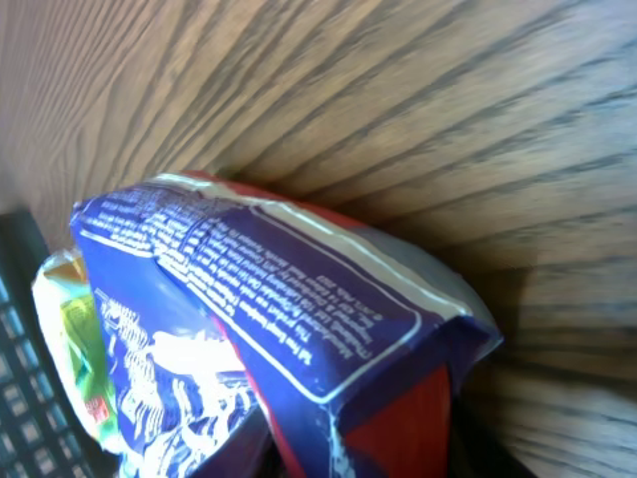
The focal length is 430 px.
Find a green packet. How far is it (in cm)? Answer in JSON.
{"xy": [68, 319], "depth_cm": 25.3}
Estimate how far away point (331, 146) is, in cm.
11.4
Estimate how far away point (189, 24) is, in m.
0.140
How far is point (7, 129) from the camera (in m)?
0.385
